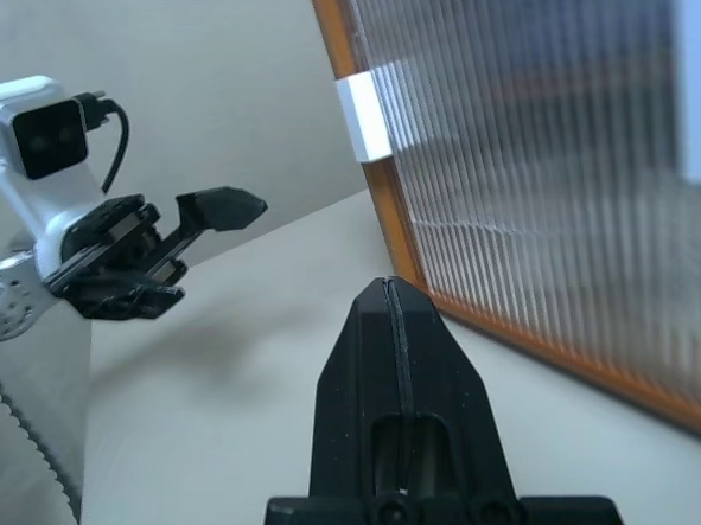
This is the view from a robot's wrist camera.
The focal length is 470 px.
camera-nearest of the surface at (24, 326) and the surface at (471, 71)	the surface at (471, 71)
measured depth of the surface at (540, 268)	265 millimeters
estimated depth of the surface at (558, 185)	226 millimeters
the surface at (382, 409) camera distance	68 millimeters
camera-to-surface at (590, 31) distance	176 millimeters
